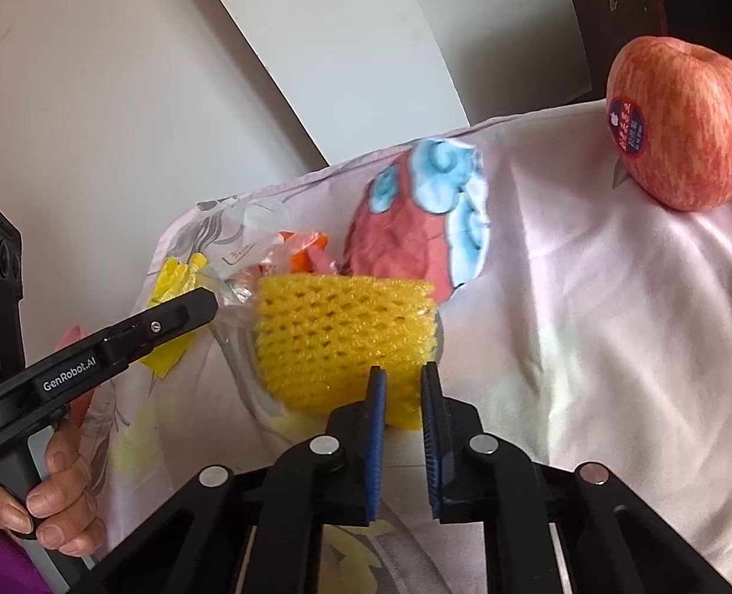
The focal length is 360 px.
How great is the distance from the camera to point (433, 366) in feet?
0.38

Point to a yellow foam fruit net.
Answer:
[341,336]

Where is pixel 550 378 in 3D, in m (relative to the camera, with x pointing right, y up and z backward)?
(0.064, -0.029, -0.113)

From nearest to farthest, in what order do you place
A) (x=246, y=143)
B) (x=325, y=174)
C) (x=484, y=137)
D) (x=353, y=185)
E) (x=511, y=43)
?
(x=484, y=137) < (x=353, y=185) < (x=325, y=174) < (x=246, y=143) < (x=511, y=43)

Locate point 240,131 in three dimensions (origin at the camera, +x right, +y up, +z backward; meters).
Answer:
(-0.245, 0.310, -0.610)

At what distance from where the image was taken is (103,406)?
25.3cm

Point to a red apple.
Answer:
(688,124)

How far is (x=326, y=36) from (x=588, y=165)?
0.49 metres

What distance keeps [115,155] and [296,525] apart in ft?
2.46

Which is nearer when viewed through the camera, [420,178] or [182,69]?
[420,178]

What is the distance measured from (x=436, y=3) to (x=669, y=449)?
92.4cm

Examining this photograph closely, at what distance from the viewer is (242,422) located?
0.569ft

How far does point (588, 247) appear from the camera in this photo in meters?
0.13

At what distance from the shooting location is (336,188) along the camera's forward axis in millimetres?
247

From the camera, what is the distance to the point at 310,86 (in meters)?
0.50

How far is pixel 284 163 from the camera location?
67.8 cm

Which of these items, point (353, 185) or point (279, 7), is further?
point (279, 7)

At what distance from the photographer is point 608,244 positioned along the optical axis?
5.07 inches

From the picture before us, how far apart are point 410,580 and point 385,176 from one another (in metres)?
0.16
